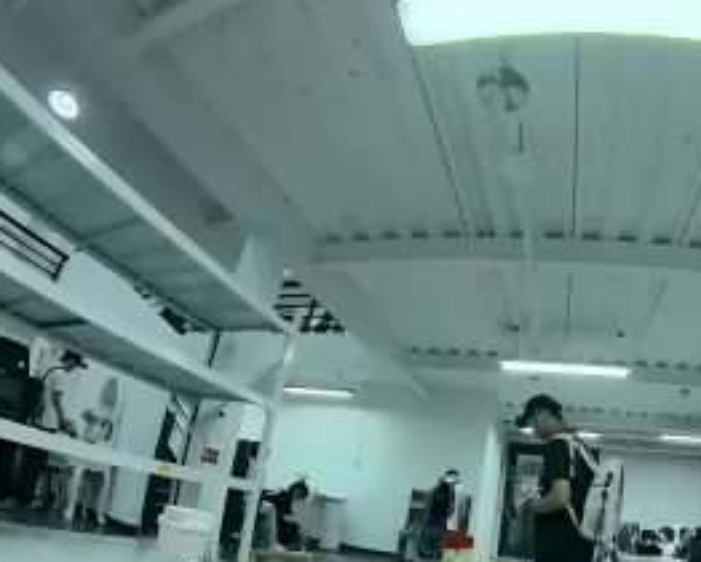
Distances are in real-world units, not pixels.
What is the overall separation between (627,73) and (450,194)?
1.270 metres

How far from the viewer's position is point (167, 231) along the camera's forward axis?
1701 mm

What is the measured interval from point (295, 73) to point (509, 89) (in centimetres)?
119.7

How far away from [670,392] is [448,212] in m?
3.327

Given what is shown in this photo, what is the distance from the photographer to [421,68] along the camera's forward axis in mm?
2004

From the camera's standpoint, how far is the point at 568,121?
6.290ft

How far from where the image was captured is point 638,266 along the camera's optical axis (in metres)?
2.212

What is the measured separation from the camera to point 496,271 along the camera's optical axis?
3.140 m

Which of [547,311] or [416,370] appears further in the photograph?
[416,370]

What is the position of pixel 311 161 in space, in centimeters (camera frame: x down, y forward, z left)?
(-75.4, 278.3, 25.8)

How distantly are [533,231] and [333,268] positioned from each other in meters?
1.560

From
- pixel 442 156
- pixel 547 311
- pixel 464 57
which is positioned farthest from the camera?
pixel 547 311

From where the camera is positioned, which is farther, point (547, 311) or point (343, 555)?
point (343, 555)

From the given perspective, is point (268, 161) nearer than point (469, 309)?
Yes

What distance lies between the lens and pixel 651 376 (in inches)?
135.09

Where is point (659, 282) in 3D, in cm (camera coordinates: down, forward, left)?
(-14.0, 252.4, -226.0)

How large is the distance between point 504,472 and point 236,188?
14.875ft

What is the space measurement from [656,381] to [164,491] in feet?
17.877

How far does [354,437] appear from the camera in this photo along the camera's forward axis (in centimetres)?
549.1

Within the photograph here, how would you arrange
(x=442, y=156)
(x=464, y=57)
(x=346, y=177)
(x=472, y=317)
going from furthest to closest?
(x=472, y=317) → (x=346, y=177) → (x=442, y=156) → (x=464, y=57)

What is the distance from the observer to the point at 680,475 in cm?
334.6

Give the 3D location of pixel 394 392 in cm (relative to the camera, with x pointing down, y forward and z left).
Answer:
(152.5, 558.4, -57.1)

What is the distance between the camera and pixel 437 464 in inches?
186.02
